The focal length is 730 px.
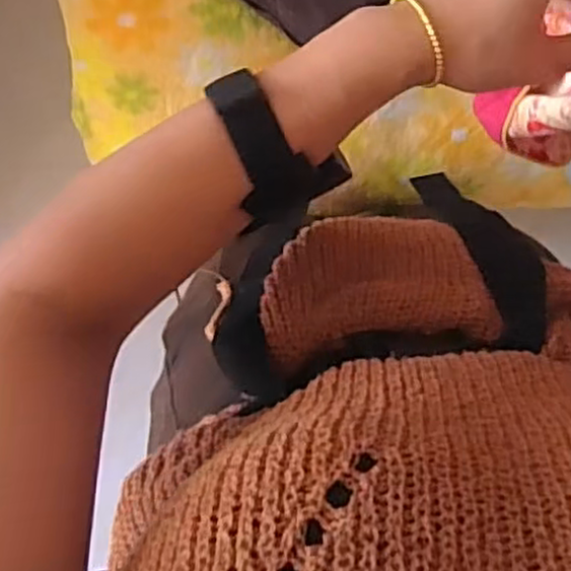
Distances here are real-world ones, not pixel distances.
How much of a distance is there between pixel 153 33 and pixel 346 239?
1.799 feet

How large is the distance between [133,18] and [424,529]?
764 mm

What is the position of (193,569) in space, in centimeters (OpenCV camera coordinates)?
(-2.3, 7.2, 20.2)

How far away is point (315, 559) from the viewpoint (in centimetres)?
19.4

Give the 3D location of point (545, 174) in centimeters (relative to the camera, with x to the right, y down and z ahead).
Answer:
(34.9, -14.8, 94.1)

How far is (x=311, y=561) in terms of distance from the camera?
194 mm

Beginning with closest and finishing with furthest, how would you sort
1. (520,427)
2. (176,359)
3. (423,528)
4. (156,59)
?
1. (423,528)
2. (520,427)
3. (176,359)
4. (156,59)

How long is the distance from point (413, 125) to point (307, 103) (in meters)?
0.610

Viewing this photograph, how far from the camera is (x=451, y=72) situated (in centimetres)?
31.3

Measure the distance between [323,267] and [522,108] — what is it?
224 millimetres

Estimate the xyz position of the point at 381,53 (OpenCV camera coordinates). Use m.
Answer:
(0.041, -0.100, 0.301)

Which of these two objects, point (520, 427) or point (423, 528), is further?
point (520, 427)

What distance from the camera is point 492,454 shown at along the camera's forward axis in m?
0.228

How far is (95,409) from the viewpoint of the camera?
0.987 feet

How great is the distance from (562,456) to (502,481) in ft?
0.078

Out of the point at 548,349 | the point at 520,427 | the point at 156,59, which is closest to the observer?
the point at 520,427

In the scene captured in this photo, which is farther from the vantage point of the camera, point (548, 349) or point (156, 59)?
point (156, 59)

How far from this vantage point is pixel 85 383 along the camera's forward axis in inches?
11.52

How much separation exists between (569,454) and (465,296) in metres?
0.136

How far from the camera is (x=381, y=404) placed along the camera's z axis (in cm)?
25.1

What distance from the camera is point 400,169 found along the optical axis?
35.39 inches

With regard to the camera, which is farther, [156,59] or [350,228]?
[156,59]

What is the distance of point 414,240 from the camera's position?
40.4cm
